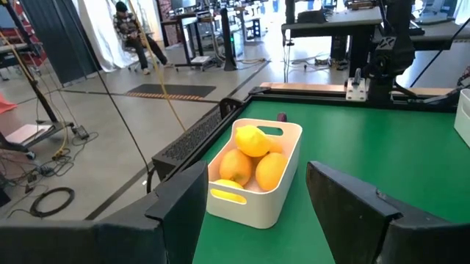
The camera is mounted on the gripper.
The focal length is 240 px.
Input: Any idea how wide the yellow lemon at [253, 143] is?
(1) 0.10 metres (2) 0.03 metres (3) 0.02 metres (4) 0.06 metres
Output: 4
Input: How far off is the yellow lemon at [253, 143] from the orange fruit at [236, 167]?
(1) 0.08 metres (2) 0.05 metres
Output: 2
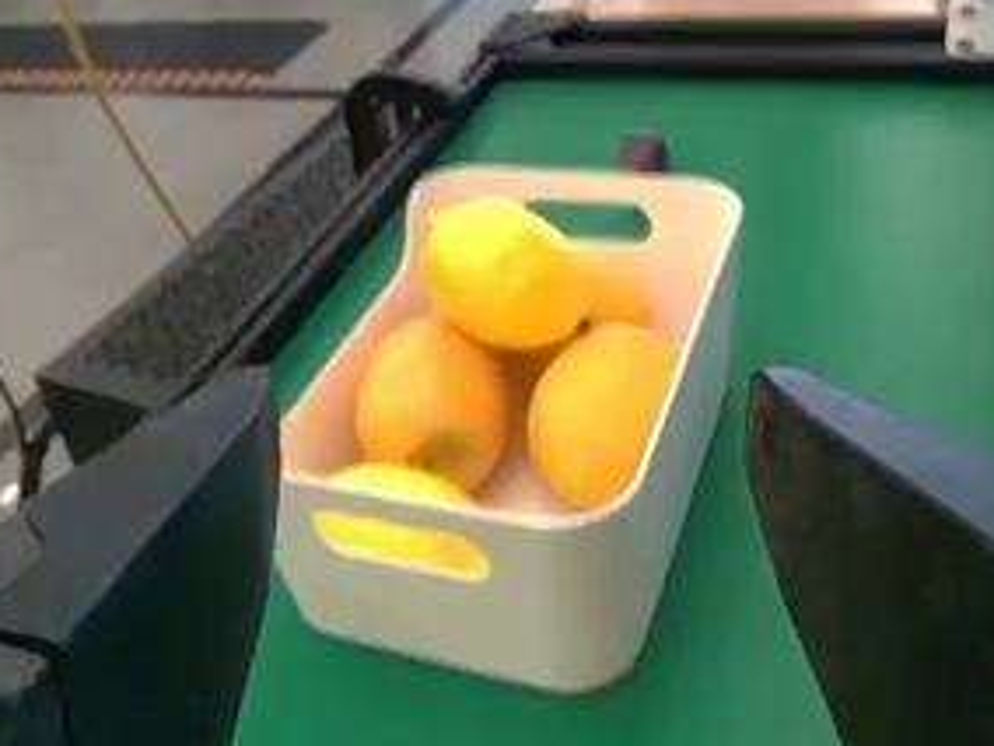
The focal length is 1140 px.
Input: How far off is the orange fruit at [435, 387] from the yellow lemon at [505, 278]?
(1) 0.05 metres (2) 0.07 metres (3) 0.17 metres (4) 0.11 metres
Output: 1
